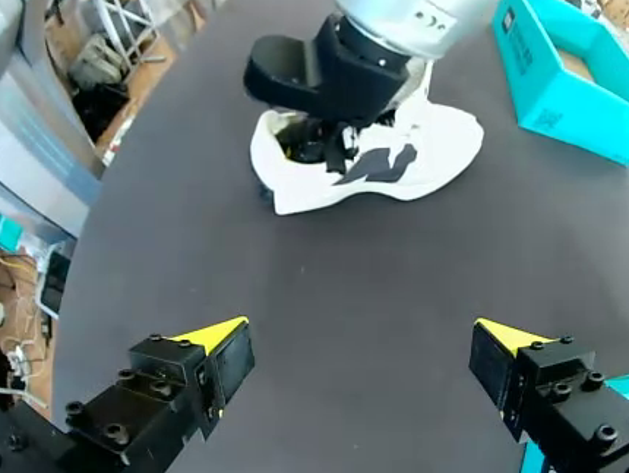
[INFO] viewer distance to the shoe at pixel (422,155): 32.3 centimetres
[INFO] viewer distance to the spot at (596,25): 36.6 centimetres
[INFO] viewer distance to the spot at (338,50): 18.2 centimetres
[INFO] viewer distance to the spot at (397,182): 34.3 centimetres
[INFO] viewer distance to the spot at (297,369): 30.5 centimetres
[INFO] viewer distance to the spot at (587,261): 31.7 centimetres
